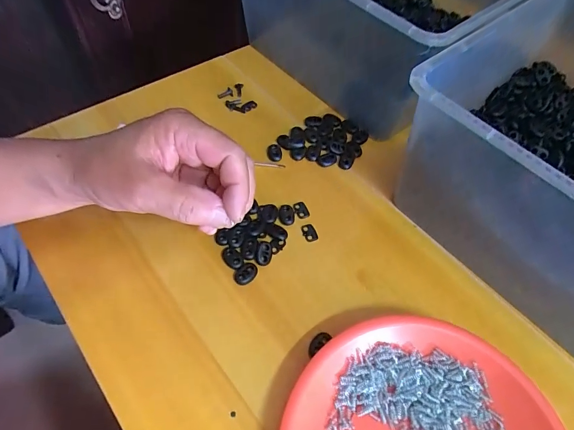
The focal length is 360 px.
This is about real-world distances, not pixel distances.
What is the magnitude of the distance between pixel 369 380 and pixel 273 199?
18.3cm

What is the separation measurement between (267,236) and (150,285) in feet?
0.359

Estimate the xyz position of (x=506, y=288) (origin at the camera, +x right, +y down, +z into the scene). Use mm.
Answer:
(192, 64, 318)

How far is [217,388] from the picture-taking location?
0.890ft

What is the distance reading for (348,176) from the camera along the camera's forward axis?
0.393 meters

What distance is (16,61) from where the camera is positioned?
1.698ft

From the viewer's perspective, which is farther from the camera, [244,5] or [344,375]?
[244,5]

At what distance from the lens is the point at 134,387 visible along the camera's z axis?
0.267 meters

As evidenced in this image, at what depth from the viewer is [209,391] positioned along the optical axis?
0.270m

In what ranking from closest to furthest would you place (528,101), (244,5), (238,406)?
(238,406)
(528,101)
(244,5)

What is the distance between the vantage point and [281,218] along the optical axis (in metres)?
0.349

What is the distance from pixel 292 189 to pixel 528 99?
283 millimetres

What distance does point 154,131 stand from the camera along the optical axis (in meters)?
0.234

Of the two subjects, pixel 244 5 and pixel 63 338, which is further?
pixel 63 338

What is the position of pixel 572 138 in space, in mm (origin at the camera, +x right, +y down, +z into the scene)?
(316, -85, 403)

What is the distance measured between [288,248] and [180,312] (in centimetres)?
11.0

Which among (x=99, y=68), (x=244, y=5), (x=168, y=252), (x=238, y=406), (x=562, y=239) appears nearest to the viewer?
(x=562, y=239)

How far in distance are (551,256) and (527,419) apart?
11.6cm

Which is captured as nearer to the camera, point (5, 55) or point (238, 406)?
point (238, 406)

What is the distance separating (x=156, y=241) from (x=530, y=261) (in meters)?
0.308

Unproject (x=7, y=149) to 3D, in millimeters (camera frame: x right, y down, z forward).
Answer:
(-191, -45, 249)

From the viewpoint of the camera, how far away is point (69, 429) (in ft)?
2.162

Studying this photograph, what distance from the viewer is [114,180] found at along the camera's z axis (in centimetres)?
22.6
